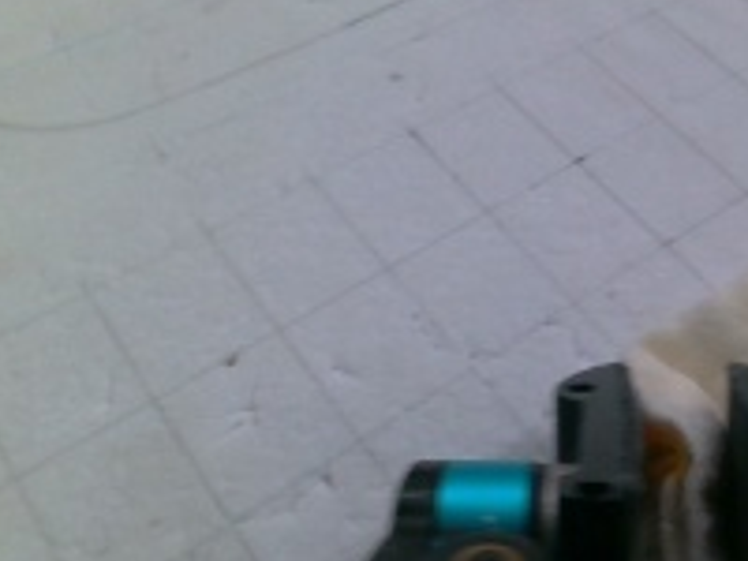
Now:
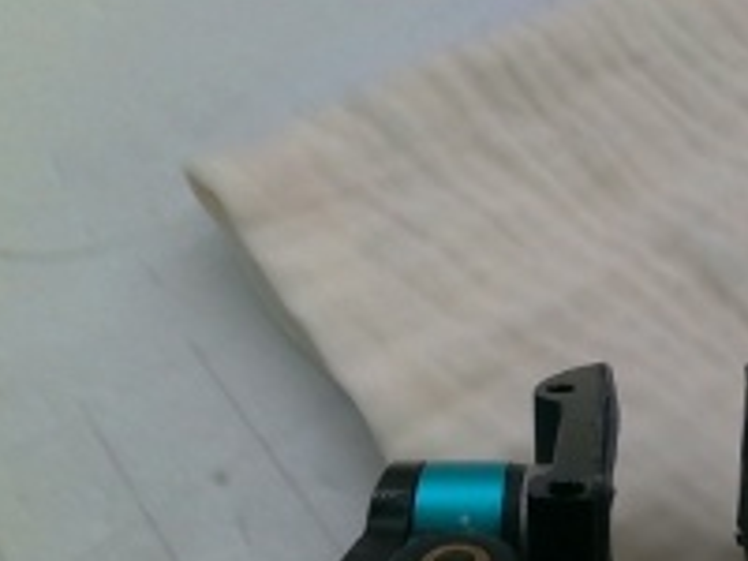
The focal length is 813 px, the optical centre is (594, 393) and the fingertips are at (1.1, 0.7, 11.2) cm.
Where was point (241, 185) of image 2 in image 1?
[255, 61]
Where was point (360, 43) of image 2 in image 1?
out of view
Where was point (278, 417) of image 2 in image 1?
[293, 299]
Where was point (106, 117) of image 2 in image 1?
out of view
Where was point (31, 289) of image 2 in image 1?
[27, 162]
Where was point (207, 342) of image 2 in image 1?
[218, 222]
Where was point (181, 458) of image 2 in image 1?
[188, 338]
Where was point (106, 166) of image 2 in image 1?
[109, 38]
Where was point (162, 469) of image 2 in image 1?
[168, 349]
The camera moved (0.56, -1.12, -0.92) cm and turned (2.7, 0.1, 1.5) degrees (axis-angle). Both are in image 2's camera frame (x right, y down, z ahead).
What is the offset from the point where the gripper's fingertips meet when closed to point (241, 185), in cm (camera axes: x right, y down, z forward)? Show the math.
In image 1: (255, 61)
Lens distortion: small
Without the rotation = (255, 61) rotated by (-2.7, -0.1, -1.5) degrees = (251, 113)
Disparity in y = 113 - 185 = -72 px
Pixels from centre = 113 - 393 = -280 px
Depth = (focal length · move down - pixels from centre · move ahead) / disparity = (813 · (-1.12) - (-280) · (-0.92)) / (-72) = (-910.56 - 257.6) / (-72) = -1168.16 / (-72) = 16.2 cm
Right of the camera = (x - centre x) · depth / focal length = (241 - 594) · 16.2 / 813 = -7.0 cm
Down from the camera = (y - centre y) · depth / focal length = (185 - 393) · 16.2 / 813 = -4.1 cm
Offset = (right, down, depth) - fingertips = (-7.0, -4.1, 16.2) - (1.1, 0.7, 11.2) = (-8.1, -4.8, 5.0) cm
Between the fingers? no
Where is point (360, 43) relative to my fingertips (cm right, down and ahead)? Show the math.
In image 1: out of view, so can't triangulate
Depth ≈ 19.0 cm
Right of the camera = (x - centre x) · depth / focal length = (360 - 594) · 19.0 / 813 = -5.5 cm
Down from the camera = (y - centre y) · depth / focal length = (43 - 393) · 19.0 / 813 = -8.2 cm
Offset = (right, down, depth) - fingertips = (-5.5, -8.2, 19.0) - (1.1, 0.7, 11.2) = (-6.6, -8.9, 7.8) cm
Between the fingers? no
